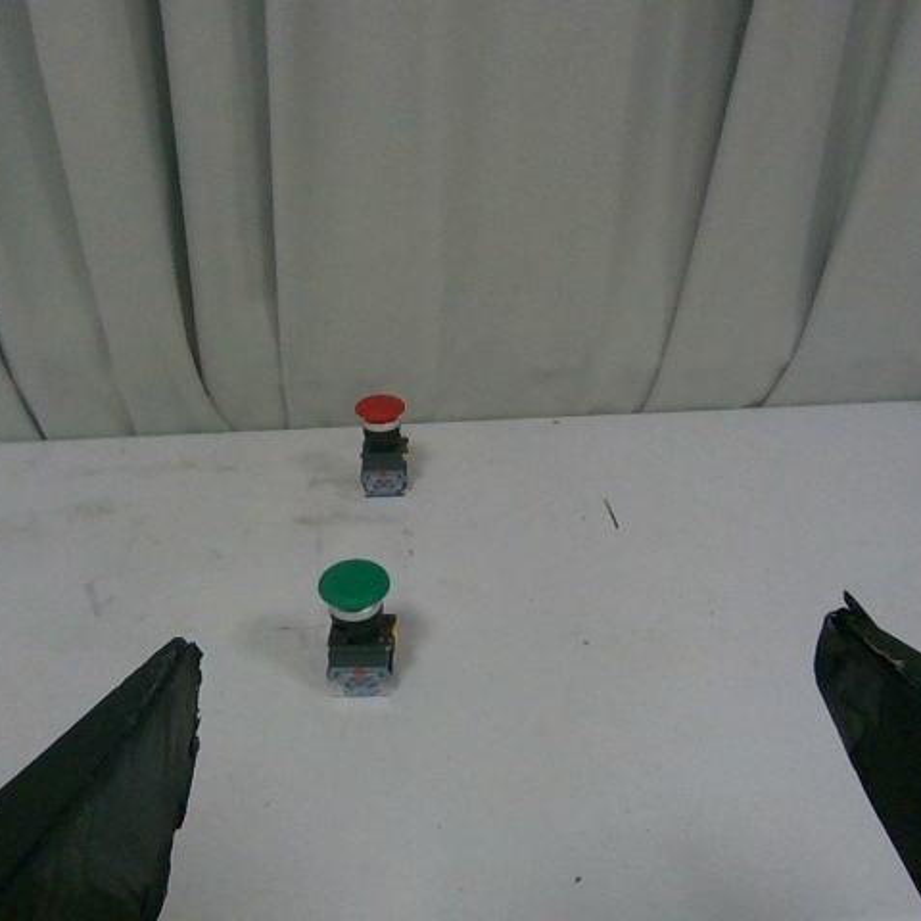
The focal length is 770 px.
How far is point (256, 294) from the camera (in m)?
0.621
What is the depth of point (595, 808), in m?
0.369
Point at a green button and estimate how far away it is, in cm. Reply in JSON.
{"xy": [354, 584], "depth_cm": 40.4}
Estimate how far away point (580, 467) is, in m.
0.639
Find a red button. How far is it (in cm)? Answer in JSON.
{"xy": [380, 407], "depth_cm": 58.1}
